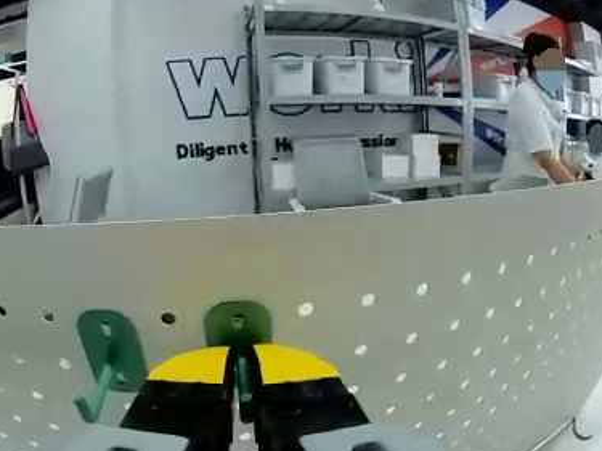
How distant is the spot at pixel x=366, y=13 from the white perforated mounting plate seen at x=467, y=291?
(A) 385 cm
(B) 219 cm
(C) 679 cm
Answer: B
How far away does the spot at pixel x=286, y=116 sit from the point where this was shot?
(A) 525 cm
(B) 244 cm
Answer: B
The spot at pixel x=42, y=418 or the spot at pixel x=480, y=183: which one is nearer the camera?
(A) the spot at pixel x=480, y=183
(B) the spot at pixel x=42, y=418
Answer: B
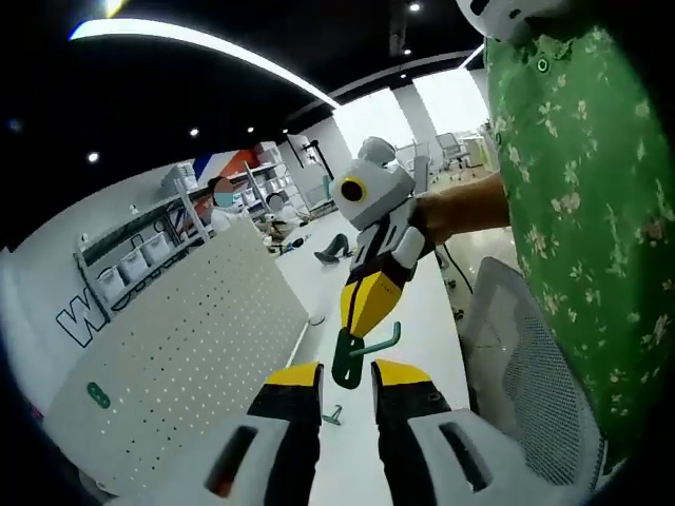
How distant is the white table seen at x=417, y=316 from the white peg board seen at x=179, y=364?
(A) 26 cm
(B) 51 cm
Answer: B
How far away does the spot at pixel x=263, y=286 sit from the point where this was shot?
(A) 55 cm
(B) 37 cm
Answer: A
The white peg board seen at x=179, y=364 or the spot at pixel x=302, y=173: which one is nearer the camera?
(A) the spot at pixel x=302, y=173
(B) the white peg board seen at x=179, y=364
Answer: B
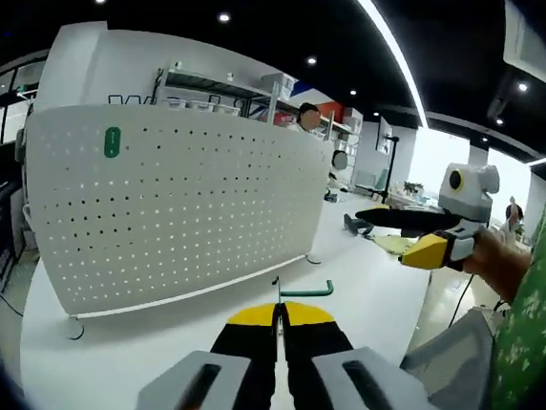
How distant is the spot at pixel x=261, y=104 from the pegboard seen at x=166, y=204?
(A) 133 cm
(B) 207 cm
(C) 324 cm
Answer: C
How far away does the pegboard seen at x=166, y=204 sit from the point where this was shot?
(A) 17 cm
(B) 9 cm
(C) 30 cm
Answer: C
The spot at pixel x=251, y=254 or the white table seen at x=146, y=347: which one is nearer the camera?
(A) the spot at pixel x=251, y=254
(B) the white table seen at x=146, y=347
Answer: B
